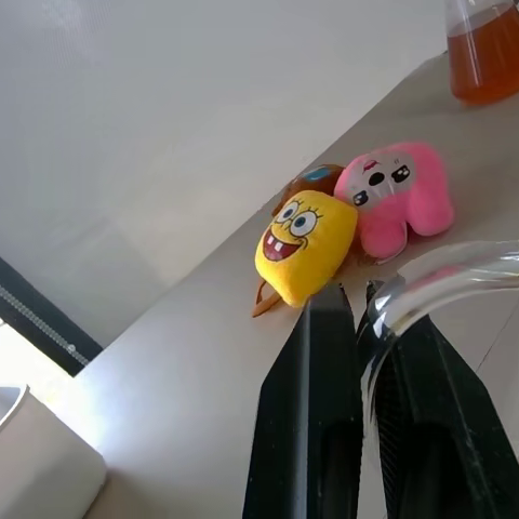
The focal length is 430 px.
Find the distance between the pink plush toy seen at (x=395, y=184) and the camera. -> around 31.9cm
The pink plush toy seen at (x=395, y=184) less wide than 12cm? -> yes
